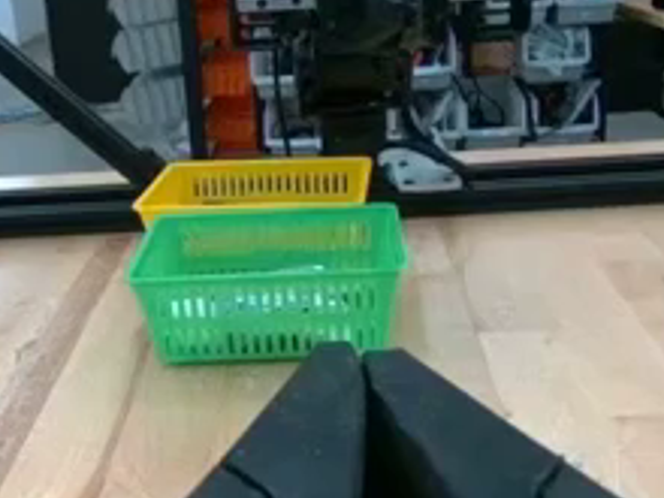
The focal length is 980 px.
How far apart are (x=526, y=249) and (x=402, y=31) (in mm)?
197

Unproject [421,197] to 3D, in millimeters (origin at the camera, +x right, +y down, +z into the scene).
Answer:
(66, -39, 758)

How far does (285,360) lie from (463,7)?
0.824 ft

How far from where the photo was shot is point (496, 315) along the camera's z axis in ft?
1.941

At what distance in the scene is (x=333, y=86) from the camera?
28.68 inches

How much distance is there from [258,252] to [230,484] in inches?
21.72

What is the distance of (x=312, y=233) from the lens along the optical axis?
62.0cm

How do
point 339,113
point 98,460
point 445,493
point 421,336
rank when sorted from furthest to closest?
point 339,113
point 421,336
point 98,460
point 445,493

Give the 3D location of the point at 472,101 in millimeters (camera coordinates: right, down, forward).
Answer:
(352, -375, 2558)

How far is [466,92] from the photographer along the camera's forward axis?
8.344 feet

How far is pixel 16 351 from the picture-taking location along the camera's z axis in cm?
57.4

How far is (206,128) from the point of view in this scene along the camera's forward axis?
242.4 cm

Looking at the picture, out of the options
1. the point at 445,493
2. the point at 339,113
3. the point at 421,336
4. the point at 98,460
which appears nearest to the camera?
the point at 445,493

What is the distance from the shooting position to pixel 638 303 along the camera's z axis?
1.955 ft

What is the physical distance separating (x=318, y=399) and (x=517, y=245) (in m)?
0.619

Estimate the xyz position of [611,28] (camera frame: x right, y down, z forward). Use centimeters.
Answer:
(70.7, -56.2, 258.4)

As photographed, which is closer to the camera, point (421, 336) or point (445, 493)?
point (445, 493)

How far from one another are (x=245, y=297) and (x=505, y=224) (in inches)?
10.90

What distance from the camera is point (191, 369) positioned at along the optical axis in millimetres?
544

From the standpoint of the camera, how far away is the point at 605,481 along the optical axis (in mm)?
433

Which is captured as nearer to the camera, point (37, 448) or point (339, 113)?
point (37, 448)

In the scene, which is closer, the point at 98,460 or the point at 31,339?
the point at 98,460

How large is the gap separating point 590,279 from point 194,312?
255 millimetres
